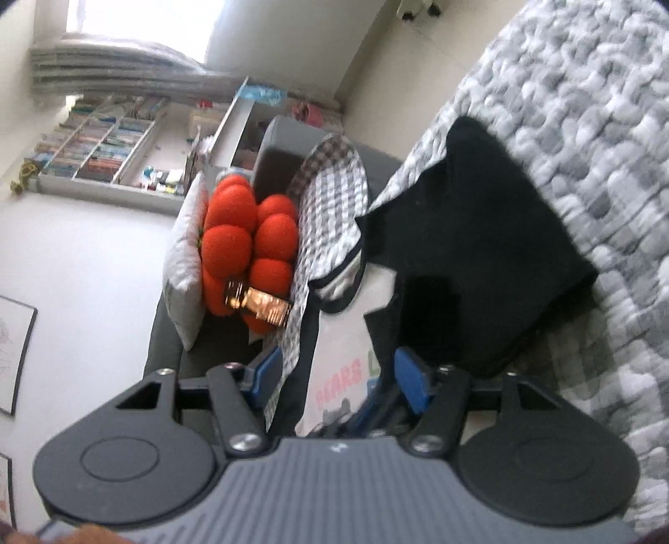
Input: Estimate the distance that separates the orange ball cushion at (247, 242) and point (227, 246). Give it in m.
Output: 0.050 m
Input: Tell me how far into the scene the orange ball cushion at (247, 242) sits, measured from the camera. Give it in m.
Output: 0.702 m
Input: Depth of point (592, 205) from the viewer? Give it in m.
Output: 0.117 m
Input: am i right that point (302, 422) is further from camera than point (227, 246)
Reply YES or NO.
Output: NO
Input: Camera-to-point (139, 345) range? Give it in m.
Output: 1.091 m
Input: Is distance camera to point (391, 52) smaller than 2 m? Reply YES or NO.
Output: YES
